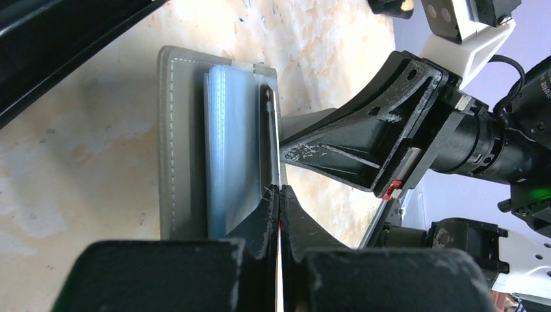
Query: i need the depth for pixel [396, 19]
Result: 0.509 meters
Query: depth check: pixel [520, 119] vs pixel [106, 65], which is farther
Result: pixel [520, 119]
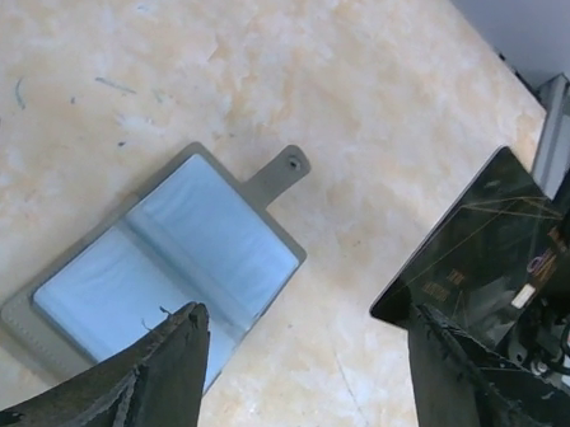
Query: i need the depth for pixel [185, 155]
Result: 0.350 meters
Query: depth check: pixel [48, 73] vs pixel [246, 79], which is farther
Result: pixel [246, 79]
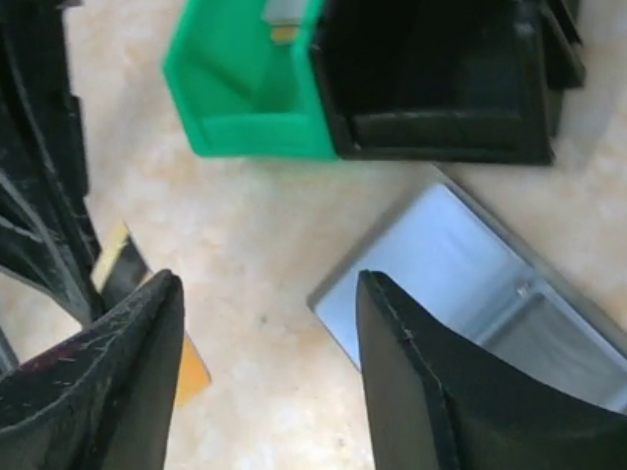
Query: i need the depth for pixel [333, 190]
Result: 0.407 meters
Query: depth check: pixel [43, 365] vs pixel [201, 52], which is farther
Result: pixel [201, 52]
